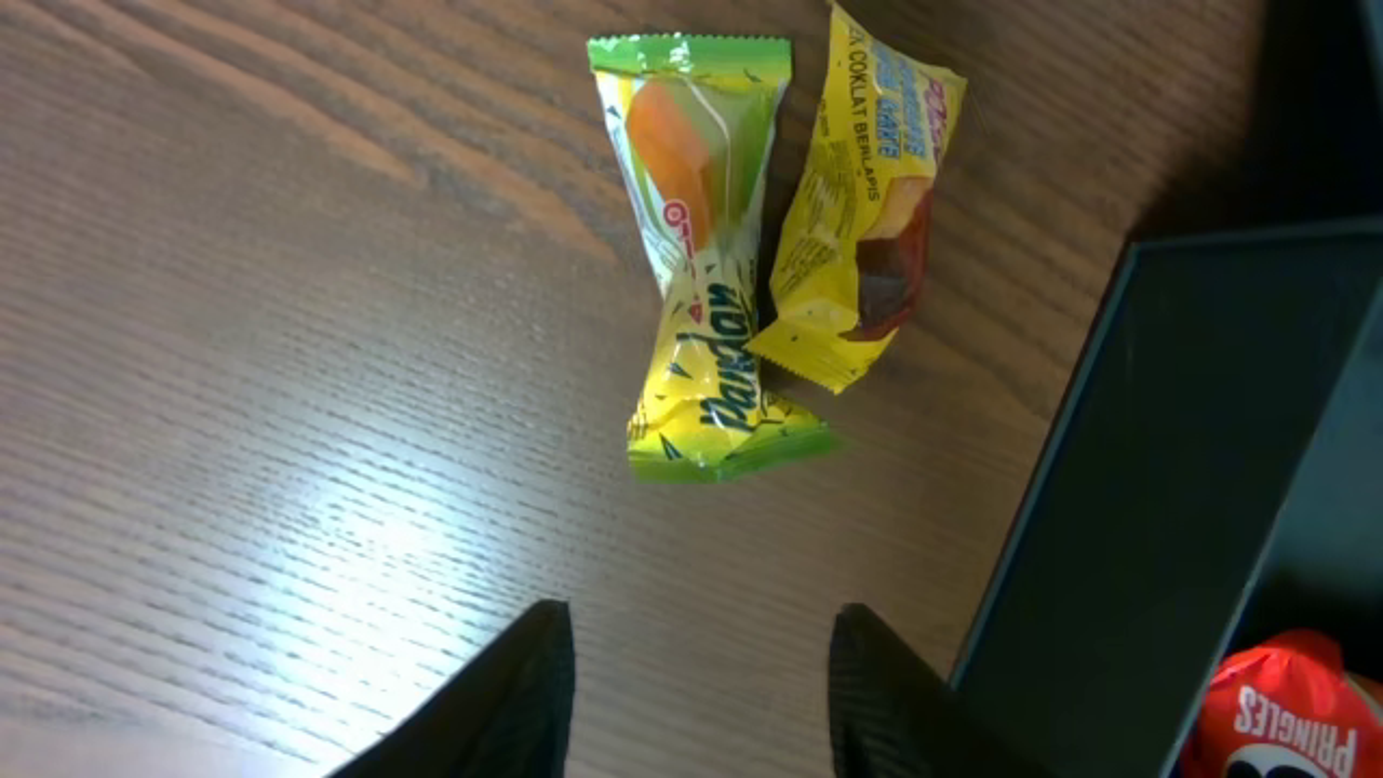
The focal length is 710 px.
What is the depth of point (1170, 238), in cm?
21.8
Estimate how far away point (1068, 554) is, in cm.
21.6
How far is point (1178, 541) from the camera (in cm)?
18.1
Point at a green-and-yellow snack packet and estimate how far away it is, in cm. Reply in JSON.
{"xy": [688, 87], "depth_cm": 19.1}
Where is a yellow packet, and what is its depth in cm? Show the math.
Location: (852, 249)
Endpoints: (818, 380), (899, 55)
Apparent size = √((899 − 818)² + (380 − 55)²) = 335 px
True size ≈ 9.0 cm
Distance from the camera = focal length × true size ÷ apparent size = 710 × 9.0 ÷ 335 = 19.1 cm
